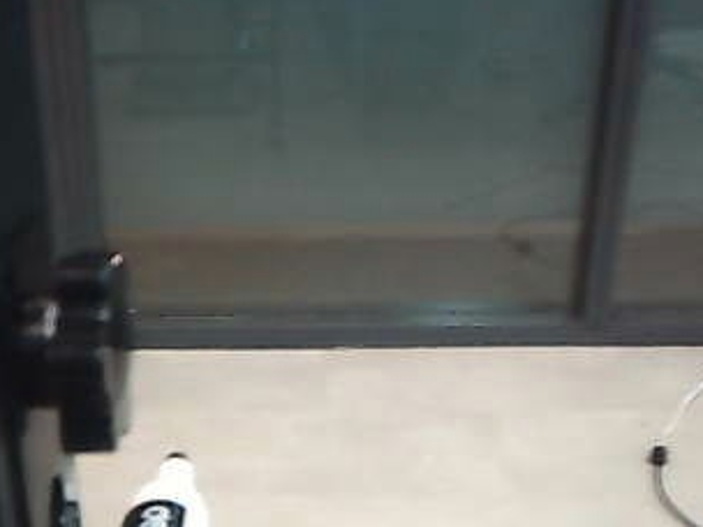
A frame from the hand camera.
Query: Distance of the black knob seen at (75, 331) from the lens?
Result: 0.107 m
